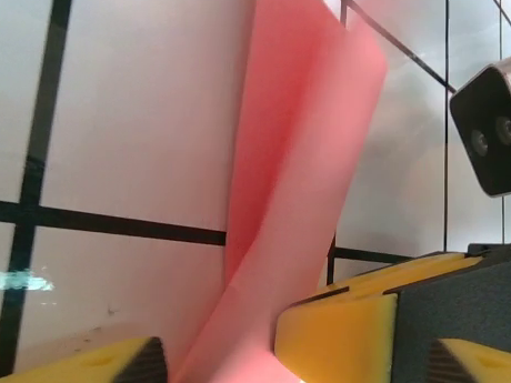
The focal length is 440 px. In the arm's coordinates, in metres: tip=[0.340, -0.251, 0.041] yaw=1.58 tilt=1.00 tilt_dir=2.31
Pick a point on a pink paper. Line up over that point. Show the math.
Pink paper: at (316, 73)
Going straight down, the gripper lands at: (202, 340)
Offset right in the picture ≈ 0.043 m
Offset up in the picture ≈ 0.087 m
Picture right, in the arm's axes = (cos(yaw), sin(yaw)) = (cos(1.58), sin(1.58)) = (-0.009, 1.000)
Picture up, in the arm's axes = (-sin(yaw), cos(yaw)) = (-1.000, -0.009)
Move = offset right × picture right + offset up × picture up = 0.043 × (-0.009, 1.000) + 0.087 × (-1.000, -0.009) = (-0.087, 0.042) m
Goal = tip + move = (0.340, -0.251) + (-0.087, 0.042) = (0.253, -0.209) m
Length of the move = √((-0.087)² + 0.042²) = 0.097 m
Lined up before moving (within 0.02 m)? 0.097 ≥ 0.02, so no
